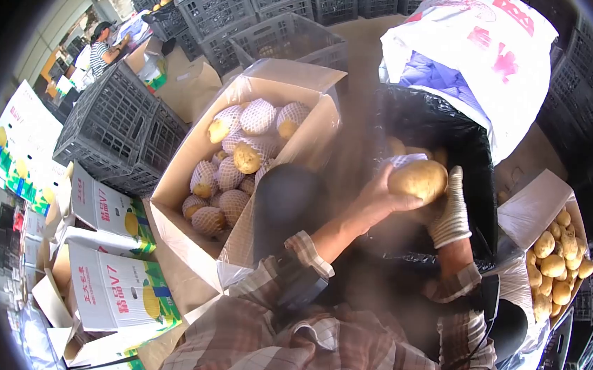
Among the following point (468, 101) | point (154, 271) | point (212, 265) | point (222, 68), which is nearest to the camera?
point (212, 265)

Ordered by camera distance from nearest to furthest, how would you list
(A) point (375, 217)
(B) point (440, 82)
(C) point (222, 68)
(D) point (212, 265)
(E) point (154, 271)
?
(A) point (375, 217) → (D) point (212, 265) → (B) point (440, 82) → (E) point (154, 271) → (C) point (222, 68)

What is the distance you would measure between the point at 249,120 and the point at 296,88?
0.491 feet

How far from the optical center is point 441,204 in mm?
319

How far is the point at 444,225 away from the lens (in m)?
0.276

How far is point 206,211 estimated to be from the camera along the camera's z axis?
0.499m

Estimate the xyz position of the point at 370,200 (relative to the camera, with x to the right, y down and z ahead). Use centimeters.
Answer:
(10.4, 2.1, 29.2)

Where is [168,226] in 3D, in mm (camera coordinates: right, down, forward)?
(-319, 94, 460)

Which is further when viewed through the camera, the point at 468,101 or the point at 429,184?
the point at 468,101

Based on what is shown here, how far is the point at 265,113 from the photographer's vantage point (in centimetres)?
53.6

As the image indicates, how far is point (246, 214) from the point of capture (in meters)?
0.415

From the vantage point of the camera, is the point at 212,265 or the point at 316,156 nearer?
the point at 212,265

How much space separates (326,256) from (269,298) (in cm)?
10.2

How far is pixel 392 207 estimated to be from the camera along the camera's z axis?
0.948 ft

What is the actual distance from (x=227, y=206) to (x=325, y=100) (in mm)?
359

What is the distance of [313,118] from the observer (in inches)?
18.69

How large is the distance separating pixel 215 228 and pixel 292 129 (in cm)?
31.2

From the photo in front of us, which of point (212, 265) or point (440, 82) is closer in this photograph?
point (212, 265)

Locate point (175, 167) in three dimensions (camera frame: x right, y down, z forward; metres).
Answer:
(-0.326, -0.053, 0.517)

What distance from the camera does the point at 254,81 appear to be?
0.593 m

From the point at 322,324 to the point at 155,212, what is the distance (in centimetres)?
49.5

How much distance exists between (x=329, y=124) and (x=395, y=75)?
0.970 feet

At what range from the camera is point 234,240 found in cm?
40.4
